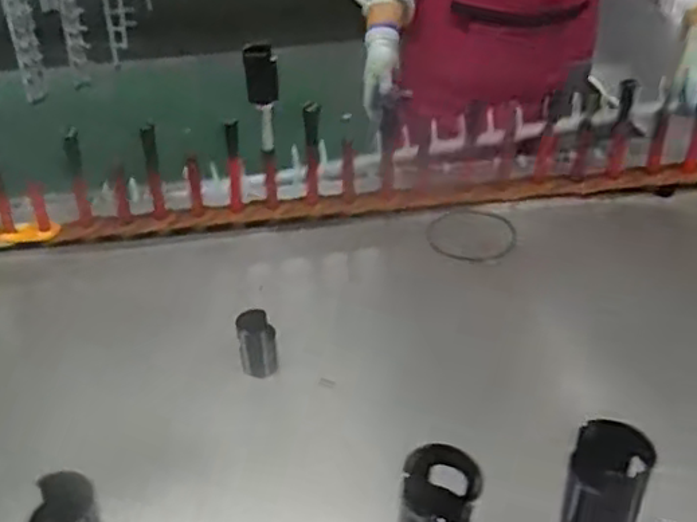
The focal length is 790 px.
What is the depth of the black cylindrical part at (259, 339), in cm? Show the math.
Endpoints: (253, 308), (262, 378)
True size: about 7.8 cm
Apparent size = sqrt((262 - 253)^2 + (378 - 308)^2) = 71 px
Distance = focal length * true size / apparent size = 790 * 7.8 / 71 = 86.8 cm
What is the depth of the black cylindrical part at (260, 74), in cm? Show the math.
Endpoints: (257, 43), (265, 105)
True size: about 7.7 cm
Apparent size = sqrt((265 - 257)^2 + (105 - 43)^2) = 63 px
Distance = focal length * true size / apparent size = 790 * 7.7 / 63 = 96.6 cm
